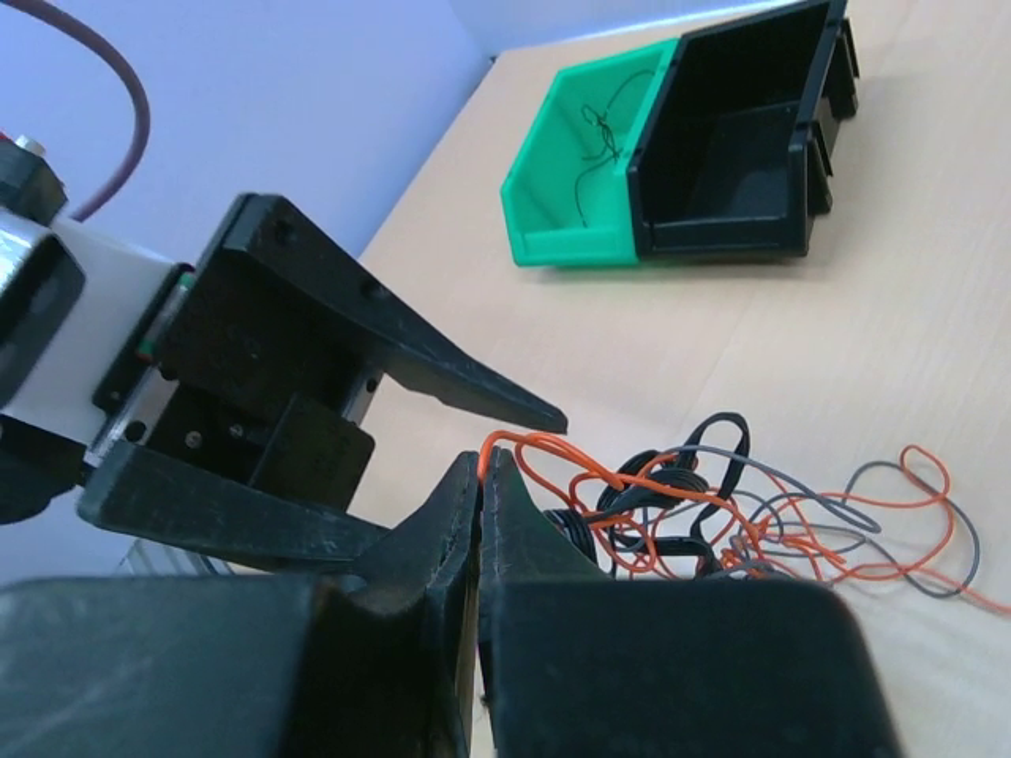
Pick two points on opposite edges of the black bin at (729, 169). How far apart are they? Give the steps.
Physical size ≈ 13.3 cm
Opposite edges: (643, 129), (838, 129)
Size in the image = 838 − 643 = 195 px
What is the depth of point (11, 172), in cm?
13.3
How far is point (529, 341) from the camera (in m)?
0.530
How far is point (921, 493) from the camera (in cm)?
31.2
